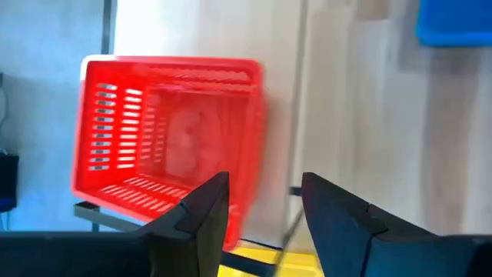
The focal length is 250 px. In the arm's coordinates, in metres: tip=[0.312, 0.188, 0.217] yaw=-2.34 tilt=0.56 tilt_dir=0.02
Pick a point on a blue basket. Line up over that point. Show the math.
Blue basket: at (455, 20)
Spot straight below the gripper: (330, 161)
Offset right in the picture: about 0.120 m
Offset up in the picture: about 0.135 m
Picture right, in the arm's axes = (cos(yaw), sin(yaw)) = (cos(-2.34), sin(-2.34)) = (-0.696, -0.718)
Picture up, in the arm's axes = (-sin(yaw), cos(yaw)) = (0.718, -0.696)
Move = offset right * picture right + offset up * picture up = 0.120 * (-0.696, -0.718) + 0.135 * (0.718, -0.696) = (0.013, -0.180) m
Target = tip + move = (0.312, 0.188) + (0.013, -0.180) = (0.325, 0.008) m
Distance to move = sqrt(0.013^2 + (-0.180)^2) = 0.180 m
Lined up before the move (within 0.02 m)? 0.180 >= 0.02, so no
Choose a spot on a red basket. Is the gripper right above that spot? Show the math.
Red basket: at (173, 112)
Spot straight below the gripper: (330, 161)
Offset right in the picture: about -0.122 m
Offset up in the picture: about 0.050 m
Picture right, in the arm's axes = (cos(yaw), sin(yaw)) = (cos(-2.34), sin(-2.34)) = (-0.696, -0.718)
Picture up, in the arm's axes = (-sin(yaw), cos(yaw)) = (0.718, -0.696)
Move = offset right * picture right + offset up * picture up = -0.122 * (-0.696, -0.718) + 0.050 * (0.718, -0.696) = (0.121, 0.053) m
Target = tip + move = (0.312, 0.188) + (0.121, 0.053) = (0.433, 0.241) m
Distance to move = sqrt(0.121^2 + 0.053^2) = 0.132 m
Lined up (within 0.02 m)? 0.132 >= 0.02, so no
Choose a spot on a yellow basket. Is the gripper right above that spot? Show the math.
Yellow basket: at (300, 264)
Spot straight below the gripper: (330, 161)
Offset right in the picture: about -0.031 m
Offset up in the picture: about -0.120 m
Picture right, in the arm's axes = (cos(yaw), sin(yaw)) = (cos(-2.34), sin(-2.34)) = (-0.696, -0.718)
Picture up, in the arm's axes = (-sin(yaw), cos(yaw)) = (0.718, -0.696)
Move = offset right * picture right + offset up * picture up = -0.031 * (-0.696, -0.718) + (-0.120) * (0.718, -0.696) = (-0.065, 0.106) m
Target = tip + move = (0.312, 0.188) + (-0.065, 0.106) = (0.247, 0.294) m
Distance to move = sqrt((-0.065)^2 + 0.106^2) = 0.124 m
Lined up (within 0.02 m)? 0.124 >= 0.02, so no
